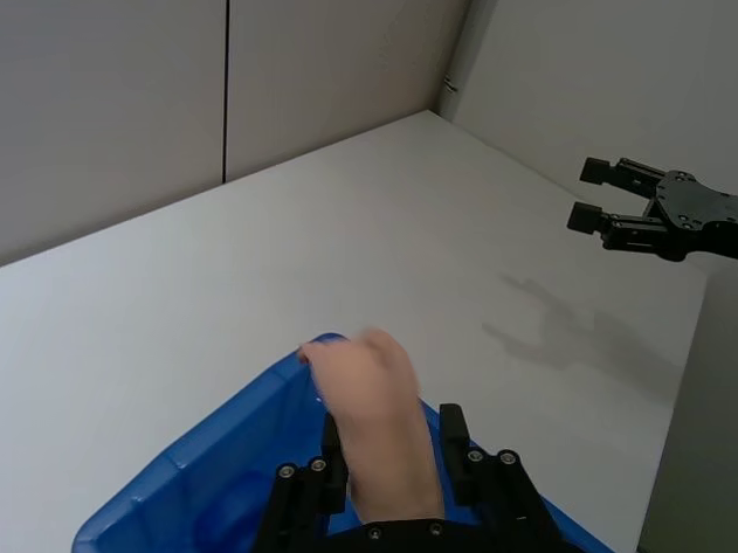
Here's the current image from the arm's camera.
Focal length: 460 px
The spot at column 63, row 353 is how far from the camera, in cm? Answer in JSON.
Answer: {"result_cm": 32.0}
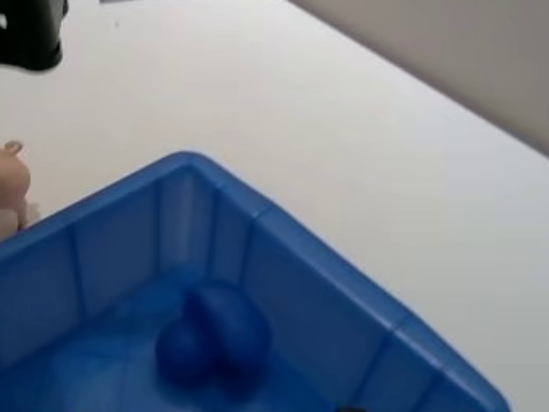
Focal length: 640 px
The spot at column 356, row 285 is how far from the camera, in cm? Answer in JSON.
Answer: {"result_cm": 25.0}
